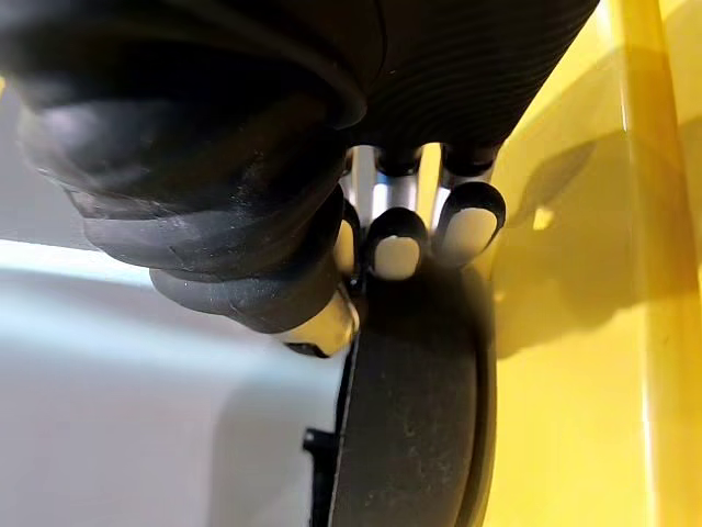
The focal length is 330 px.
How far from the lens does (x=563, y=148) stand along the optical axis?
14.5 cm

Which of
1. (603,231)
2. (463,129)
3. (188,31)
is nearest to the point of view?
(188,31)

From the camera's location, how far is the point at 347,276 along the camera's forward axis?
0.11 meters

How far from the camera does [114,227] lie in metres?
0.06

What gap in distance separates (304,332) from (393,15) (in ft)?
0.24

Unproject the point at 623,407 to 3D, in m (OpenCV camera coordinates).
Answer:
(0.093, 0.043, 0.110)

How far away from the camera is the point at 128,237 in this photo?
0.195ft

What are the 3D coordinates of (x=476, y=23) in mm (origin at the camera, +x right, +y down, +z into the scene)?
(25, -47, 61)

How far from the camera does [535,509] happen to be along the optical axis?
0.13m

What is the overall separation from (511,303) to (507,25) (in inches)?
4.85

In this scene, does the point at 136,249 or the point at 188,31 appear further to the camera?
the point at 136,249

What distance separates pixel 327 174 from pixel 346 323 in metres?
0.05

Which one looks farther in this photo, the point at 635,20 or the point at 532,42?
the point at 635,20

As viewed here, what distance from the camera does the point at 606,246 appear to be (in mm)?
123

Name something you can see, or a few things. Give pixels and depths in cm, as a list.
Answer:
- housing (411,417): 13.5 cm

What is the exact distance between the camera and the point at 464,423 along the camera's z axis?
14.2 cm

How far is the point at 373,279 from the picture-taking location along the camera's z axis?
133 mm

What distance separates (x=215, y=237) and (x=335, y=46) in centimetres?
3.7
